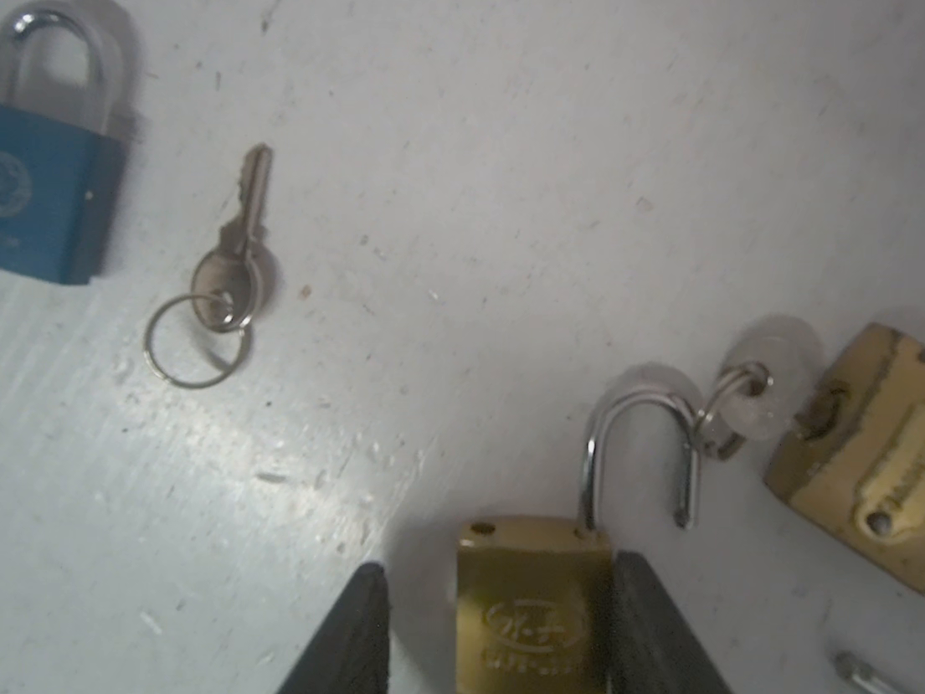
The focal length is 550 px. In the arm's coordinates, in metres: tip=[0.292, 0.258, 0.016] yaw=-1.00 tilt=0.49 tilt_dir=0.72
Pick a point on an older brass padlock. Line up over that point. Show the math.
Older brass padlock: at (906, 465)
Going straight down, the gripper lands at: (479, 605)
Error right in the picture: about 0.063 m
Error up in the picture: about 0.026 m
Picture right, in the arm's axes = (cos(yaw), sin(yaw)) = (cos(-1.00), sin(-1.00)) = (0.540, -0.841)
Picture up, in the arm's axes = (-sin(yaw), cos(yaw)) = (0.841, 0.540)
Move = error right * picture right + error up * picture up = 0.063 * (0.540, -0.841) + 0.026 * (0.841, 0.540) = (0.056, -0.039) m
Target = tip + move = (0.292, 0.258) + (0.056, -0.039) = (0.348, 0.219) m
Distance to move = sqrt(0.056^2 + (-0.039)^2) = 0.068 m
Lined up before moving (within 0.02 m)? 0.068 >= 0.02, so no
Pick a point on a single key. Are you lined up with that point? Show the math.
Single key: at (232, 249)
Going straight down, the gripper lands at: (479, 605)
Error right in the picture: about -0.041 m
Error up in the picture: about 0.057 m
Picture right, in the arm's axes = (cos(yaw), sin(yaw)) = (cos(-1.00), sin(-1.00)) = (0.540, -0.841)
Picture up, in the arm's axes = (-sin(yaw), cos(yaw)) = (0.841, 0.540)
Move = error right * picture right + error up * picture up = -0.041 * (0.540, -0.841) + 0.057 * (0.841, 0.540) = (0.026, 0.065) m
Target = tip + move = (0.292, 0.258) + (0.026, 0.065) = (0.318, 0.323) m
Distance to move = sqrt(0.026^2 + 0.065^2) = 0.070 m
Lined up (within 0.02 m)? 0.070 >= 0.02, so no
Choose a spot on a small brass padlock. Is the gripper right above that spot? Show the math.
Small brass padlock: at (531, 621)
Going straight down, the gripper lands at: (479, 605)
Error right in the picture: about 0.009 m
Error up in the picture: about 0.006 m (as if seen from straight overhead; perspective puts the point's pixel below the landing spot)
Picture right, in the arm's axes = (cos(yaw), sin(yaw)) = (cos(-1.00), sin(-1.00)) = (0.540, -0.841)
Picture up, in the arm's axes = (-sin(yaw), cos(yaw)) = (0.841, 0.540)
Move = error right * picture right + error up * picture up = 0.009 * (0.540, -0.841) + 0.006 * (0.841, 0.540) = (0.010, -0.004) m
Target = tip + move = (0.292, 0.258) + (0.010, -0.004) = (0.302, 0.254) m
Distance to move = sqrt(0.010^2 + (-0.004)^2) = 0.011 m
Lined up (within 0.02 m)? 0.011 < 0.02, so yes
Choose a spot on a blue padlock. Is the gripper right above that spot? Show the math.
Blue padlock: at (27, 188)
Going straight down, the gripper lands at: (479, 605)
Error right in the picture: about -0.071 m
Error up in the picture: about 0.066 m
Picture right, in the arm's axes = (cos(yaw), sin(yaw)) = (cos(-1.00), sin(-1.00)) = (0.540, -0.841)
Picture up, in the arm's axes = (-sin(yaw), cos(yaw)) = (0.841, 0.540)
Move = error right * picture right + error up * picture up = -0.071 * (0.540, -0.841) + 0.066 * (0.841, 0.540) = (0.017, 0.095) m
Target = tip + move = (0.292, 0.258) + (0.017, 0.095) = (0.309, 0.353) m
Distance to move = sqrt(0.017^2 + 0.095^2) = 0.097 m
Lined up (within 0.02 m)? 0.097 >= 0.02, so no
